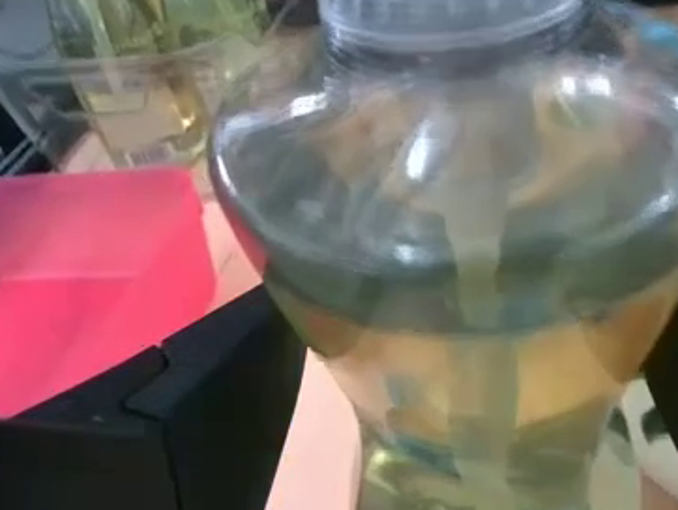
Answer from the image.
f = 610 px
offset from gripper axis to the bottle near (x=158, y=17): 17.7 cm to the left / 3.0 cm up
fingertips to the bottle near (x=158, y=17) along approach axis: 30.4 cm
